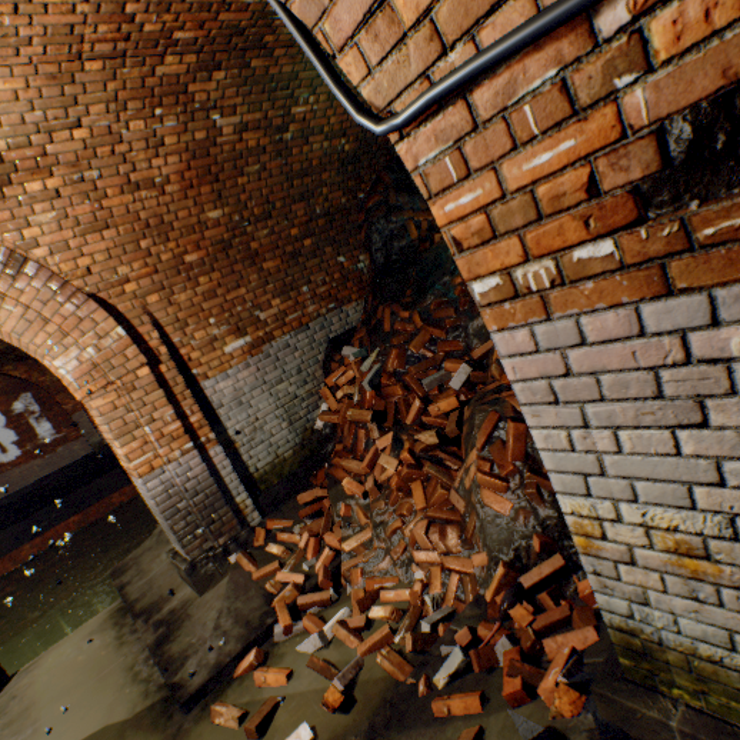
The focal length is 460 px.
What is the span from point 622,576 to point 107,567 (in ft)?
58.5

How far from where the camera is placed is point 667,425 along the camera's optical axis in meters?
1.25

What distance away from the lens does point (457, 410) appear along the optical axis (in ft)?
14.5

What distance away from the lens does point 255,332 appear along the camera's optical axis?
19.2ft

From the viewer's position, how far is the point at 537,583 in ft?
9.60

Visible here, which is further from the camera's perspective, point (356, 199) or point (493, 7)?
point (356, 199)

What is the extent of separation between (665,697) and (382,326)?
427 cm

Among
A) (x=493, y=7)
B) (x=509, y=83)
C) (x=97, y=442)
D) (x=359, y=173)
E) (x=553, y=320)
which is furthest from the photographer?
(x=97, y=442)

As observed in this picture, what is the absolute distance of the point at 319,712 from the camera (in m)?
3.10

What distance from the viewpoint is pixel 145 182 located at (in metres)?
4.60

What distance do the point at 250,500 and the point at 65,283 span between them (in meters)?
2.99

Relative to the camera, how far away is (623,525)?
1500 mm

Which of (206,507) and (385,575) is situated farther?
(206,507)

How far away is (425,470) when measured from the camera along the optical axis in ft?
13.9

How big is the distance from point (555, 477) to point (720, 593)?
0.57 metres

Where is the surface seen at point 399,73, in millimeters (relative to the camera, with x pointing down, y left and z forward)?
(-795, -79, 1301)

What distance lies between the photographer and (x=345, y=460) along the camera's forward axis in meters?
4.99

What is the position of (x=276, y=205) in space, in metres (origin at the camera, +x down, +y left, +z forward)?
(-2.02, 1.17, 5.85)

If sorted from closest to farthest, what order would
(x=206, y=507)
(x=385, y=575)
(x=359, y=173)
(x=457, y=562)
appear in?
(x=457, y=562) → (x=385, y=575) → (x=206, y=507) → (x=359, y=173)

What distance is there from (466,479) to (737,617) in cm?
237

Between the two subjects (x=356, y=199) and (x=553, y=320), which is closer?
(x=553, y=320)

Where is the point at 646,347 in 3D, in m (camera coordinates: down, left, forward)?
(-0.05, -0.72, 1.20)

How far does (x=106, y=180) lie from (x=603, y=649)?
5.24 m
